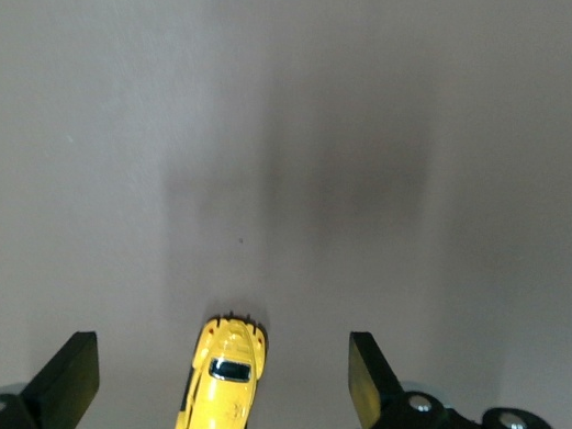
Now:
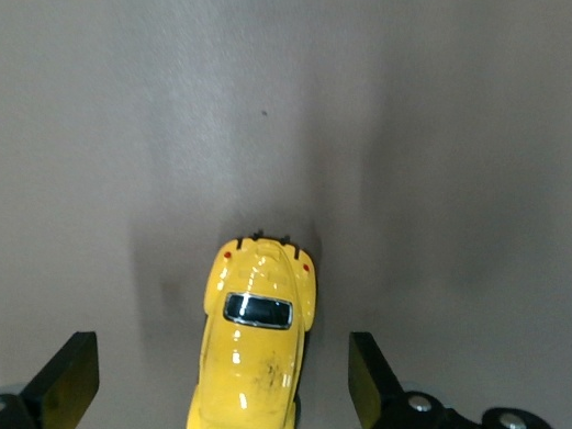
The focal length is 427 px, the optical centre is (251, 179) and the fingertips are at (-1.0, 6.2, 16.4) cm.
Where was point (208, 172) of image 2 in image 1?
[200, 273]
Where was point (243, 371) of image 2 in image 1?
[218, 408]
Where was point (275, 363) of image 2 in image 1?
[239, 403]
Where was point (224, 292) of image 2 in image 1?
[208, 357]
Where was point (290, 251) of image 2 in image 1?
[250, 329]
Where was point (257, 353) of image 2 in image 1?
[228, 397]
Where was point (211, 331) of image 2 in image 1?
[199, 381]
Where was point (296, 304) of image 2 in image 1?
[253, 365]
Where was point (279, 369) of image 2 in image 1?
[241, 406]
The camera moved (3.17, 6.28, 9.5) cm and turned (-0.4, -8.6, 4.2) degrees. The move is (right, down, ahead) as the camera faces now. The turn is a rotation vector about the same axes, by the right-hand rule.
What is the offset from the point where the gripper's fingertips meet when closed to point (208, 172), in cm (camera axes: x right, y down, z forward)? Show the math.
Match in image 1: (200, 273)
Lens distortion: small
With the camera's turn undone = (200, 273) rotated by (0.4, 8.6, -4.2) degrees = (271, 270)
Parallax in y = 270 - 172 = 98 px
Pixels from centre = 270 - 179 = 91 px
Depth = (focal length · move down - pixels from centre · move ahead) / parallax = (427 · 6.28 - 91 · 9.5) / 98 = (2681.56 - 864.5) / 98 = 1817.06 / 98 = 18.5 cm
Right of the camera = (x - centre x) · depth / focal length = (208 - 251) · 18.5 / 427 = -1.9 cm
Down from the camera = (y - centre y) · depth / focal length = (172 - 179) · 18.5 / 427 = -0.3 cm
Offset = (right, down, depth) - fingertips = (-1.9, -0.3, 18.5) - (-1.0, 6.2, 16.4) = (-0.9, -6.5, 2.1) cm
Between the fingers? no
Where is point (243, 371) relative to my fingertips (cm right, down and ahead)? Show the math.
Match in image 1: (218, 408)
Lens distortion: small
With the camera's turn undone = (218, 408) rotated by (0.4, 8.6, -4.2) degrees = (299, 404)
Parallax in x = 299 - 243 = 56 px
Pixels from centre = 299 - 251 = 48 px
Depth = (focal length · move right - pixels from centre · move ahead) / parallax = (427 · 3.17 - 48 · 9.5) / 56 = (1353.59 - 456) / 56 = 897.59 / 56 = 16.0 cm
Right of the camera = (x - centre x) · depth / focal length = (243 - 251) · 16.0 / 427 = -0.3 cm
Down from the camera = (y - centre y) · depth / focal length = (371 - 179) · 16.0 / 427 = 7.2 cm
Offset = (right, down, depth) - fingertips = (-0.3, 7.2, 16.0) - (-1.0, 6.2, 16.4) = (0.7, 1.0, -0.4) cm
Between the fingers? maybe
